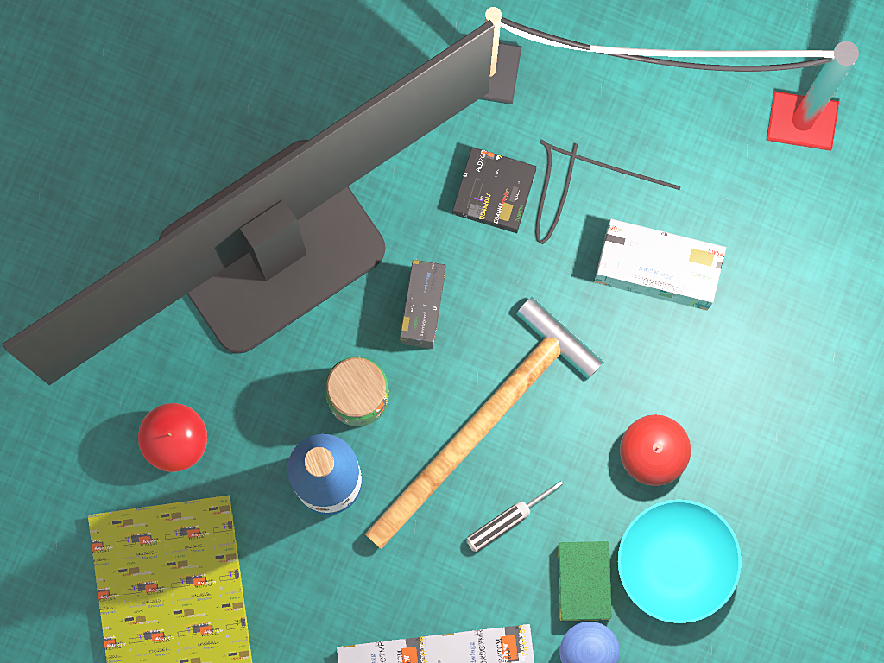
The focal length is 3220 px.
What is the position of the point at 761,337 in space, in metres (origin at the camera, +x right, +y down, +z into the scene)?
(0.362, 0.007, 3.641)

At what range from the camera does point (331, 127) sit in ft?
10.525

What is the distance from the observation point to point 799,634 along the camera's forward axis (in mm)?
3603

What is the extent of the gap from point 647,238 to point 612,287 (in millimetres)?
93

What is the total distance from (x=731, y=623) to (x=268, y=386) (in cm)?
58.6

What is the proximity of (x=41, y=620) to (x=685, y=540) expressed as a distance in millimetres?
728

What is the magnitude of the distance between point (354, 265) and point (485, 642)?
45.0cm

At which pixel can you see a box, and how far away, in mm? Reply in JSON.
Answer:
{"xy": [494, 190], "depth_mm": 3629}

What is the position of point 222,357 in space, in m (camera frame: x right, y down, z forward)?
(-0.249, 0.030, 3.637)

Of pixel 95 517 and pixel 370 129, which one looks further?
pixel 95 517

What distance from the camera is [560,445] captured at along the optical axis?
362.7 cm

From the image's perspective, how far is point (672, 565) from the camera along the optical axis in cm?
360.8

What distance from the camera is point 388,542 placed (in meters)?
3.614

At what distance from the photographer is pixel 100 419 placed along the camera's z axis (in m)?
3.628

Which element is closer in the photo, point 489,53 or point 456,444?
point 489,53

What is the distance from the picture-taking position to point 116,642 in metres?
3.588

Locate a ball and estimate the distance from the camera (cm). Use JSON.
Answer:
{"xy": [590, 644], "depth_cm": 353.6}

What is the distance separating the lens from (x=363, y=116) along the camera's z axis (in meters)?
3.227
